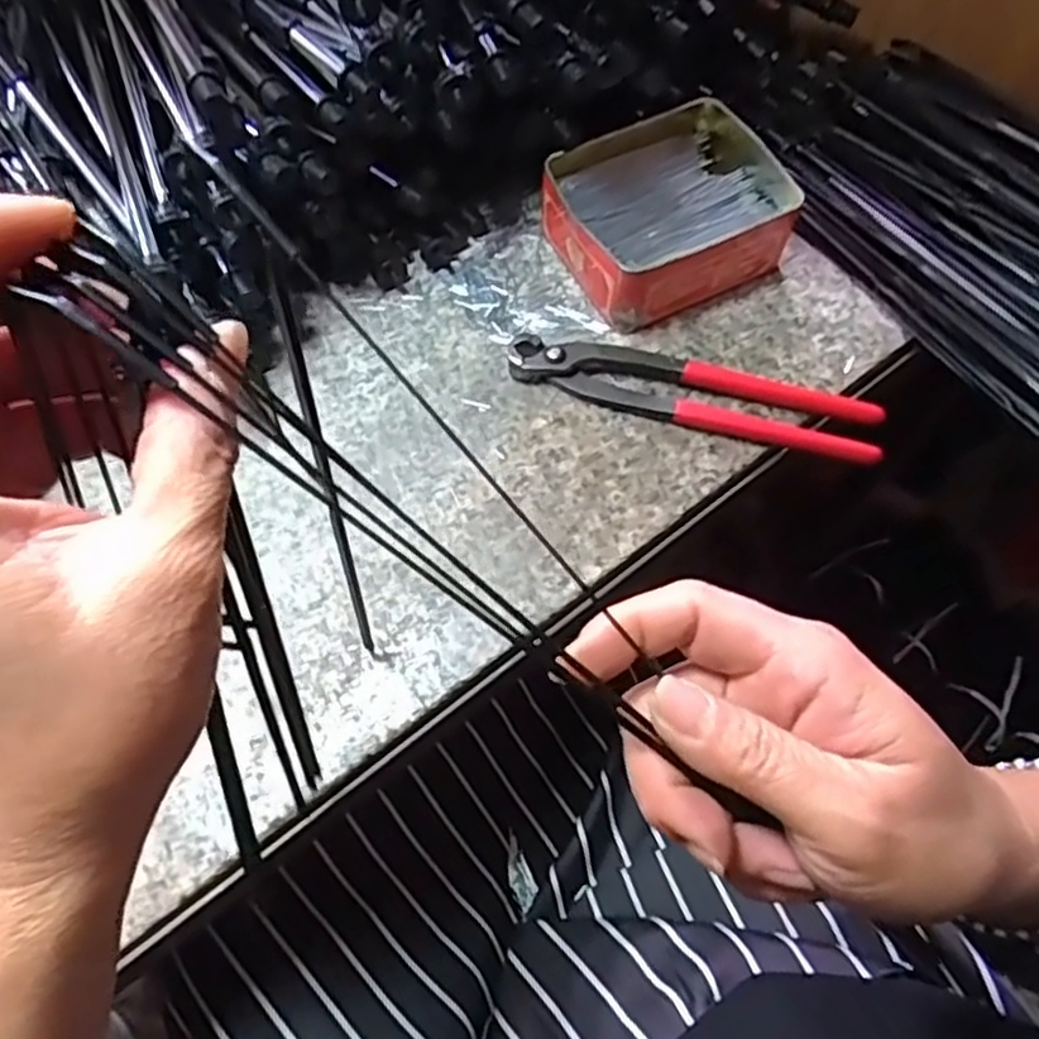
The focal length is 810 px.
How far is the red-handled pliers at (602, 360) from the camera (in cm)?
43.2
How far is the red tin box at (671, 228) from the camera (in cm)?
46.1
